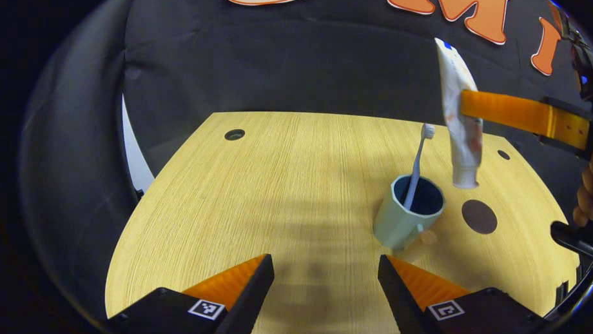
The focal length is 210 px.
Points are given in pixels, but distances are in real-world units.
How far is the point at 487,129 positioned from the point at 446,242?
618 millimetres

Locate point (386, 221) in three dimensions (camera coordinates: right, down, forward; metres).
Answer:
(0.127, 0.089, 0.265)

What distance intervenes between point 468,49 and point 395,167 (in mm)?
473

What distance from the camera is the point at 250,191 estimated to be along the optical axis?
15.34 inches

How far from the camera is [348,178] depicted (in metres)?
0.41

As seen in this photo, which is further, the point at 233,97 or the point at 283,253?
the point at 233,97

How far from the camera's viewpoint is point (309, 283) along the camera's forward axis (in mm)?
249

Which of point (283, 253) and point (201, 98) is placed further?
point (201, 98)

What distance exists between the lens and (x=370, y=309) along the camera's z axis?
0.21m

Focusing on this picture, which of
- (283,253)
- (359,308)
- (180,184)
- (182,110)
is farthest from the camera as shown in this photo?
(182,110)

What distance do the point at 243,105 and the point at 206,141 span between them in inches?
6.68

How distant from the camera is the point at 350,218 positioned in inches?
13.09

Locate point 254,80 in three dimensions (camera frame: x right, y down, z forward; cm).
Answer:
(-12.5, -27.1, 52.6)

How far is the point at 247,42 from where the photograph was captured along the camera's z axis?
0.43m

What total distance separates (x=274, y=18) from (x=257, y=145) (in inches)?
14.58

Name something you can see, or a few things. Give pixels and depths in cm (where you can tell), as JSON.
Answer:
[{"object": "dark round coaster", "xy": [479, 217], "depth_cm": 29.2}, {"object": "toothpaste tube", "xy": [461, 128]}, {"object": "pale green cup", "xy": [407, 218], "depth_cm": 22.7}, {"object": "wooden desktop", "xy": [275, 193], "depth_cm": 38.7}, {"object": "white toothbrush", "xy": [418, 167]}]

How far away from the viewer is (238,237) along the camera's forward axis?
0.31 m

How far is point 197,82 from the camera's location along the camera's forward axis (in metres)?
0.51
